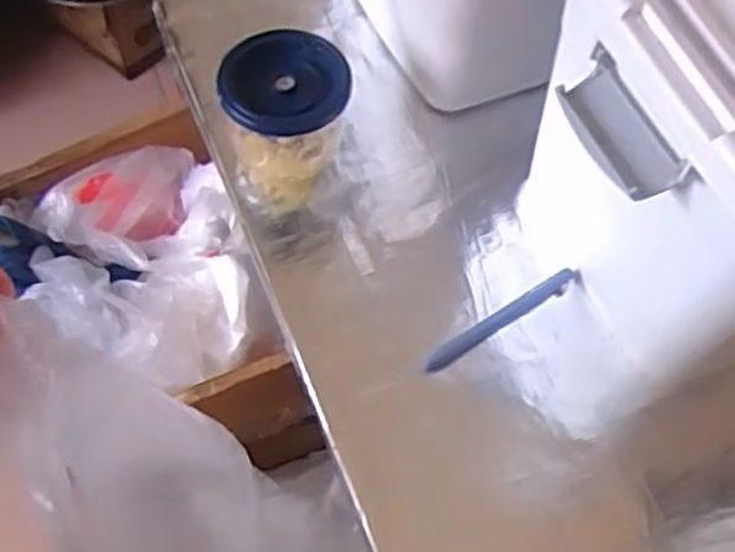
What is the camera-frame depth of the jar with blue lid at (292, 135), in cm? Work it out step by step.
Opposite edges: (282, 29), (282, 218)
True size parallel to the image plane: about 15.1 cm
Size in the image = 218 - 29 = 189 px
Focal length: about 820 px
Distance from the camera = focal length * true size / size in the image = 820 * 15.1 / 189 = 65.5 cm
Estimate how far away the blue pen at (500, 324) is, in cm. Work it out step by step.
Opposite edges: (423, 370), (576, 272)
True size parallel to the image plane: about 13.8 cm
Size in the image = sqrt((576 - 423)^2 + (370 - 272)^2) = 182 px
Distance from the camera = focal length * true size / size in the image = 820 * 13.8 / 182 = 62.2 cm
